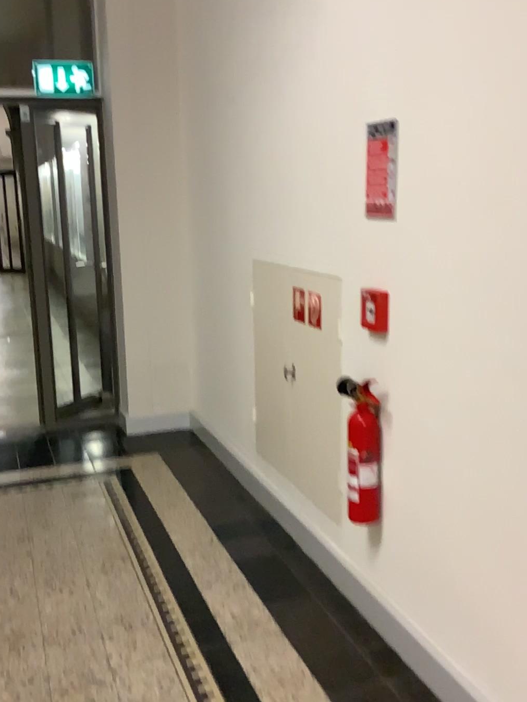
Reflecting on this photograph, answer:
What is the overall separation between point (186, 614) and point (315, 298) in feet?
4.34

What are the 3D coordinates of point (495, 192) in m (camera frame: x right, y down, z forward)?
(0.59, -0.40, 2.13)

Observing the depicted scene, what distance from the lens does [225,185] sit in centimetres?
452

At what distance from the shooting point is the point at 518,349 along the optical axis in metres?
2.08

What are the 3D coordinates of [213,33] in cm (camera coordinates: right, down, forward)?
(-27, -173, 451)

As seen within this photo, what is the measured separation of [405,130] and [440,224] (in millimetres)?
354

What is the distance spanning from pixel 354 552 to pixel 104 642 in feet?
3.16

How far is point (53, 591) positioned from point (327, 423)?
4.26ft

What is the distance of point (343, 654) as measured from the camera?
9.32 feet

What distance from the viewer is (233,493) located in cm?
438

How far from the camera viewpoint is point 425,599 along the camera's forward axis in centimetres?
264

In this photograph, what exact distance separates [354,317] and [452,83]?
0.95 meters

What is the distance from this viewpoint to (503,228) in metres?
2.11

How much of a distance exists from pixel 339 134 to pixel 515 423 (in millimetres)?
1351

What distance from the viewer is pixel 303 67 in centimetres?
326

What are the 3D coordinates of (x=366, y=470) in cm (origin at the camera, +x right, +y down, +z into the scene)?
(35, 41, 285)

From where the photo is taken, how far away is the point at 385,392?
110 inches

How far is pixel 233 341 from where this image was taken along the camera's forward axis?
454cm
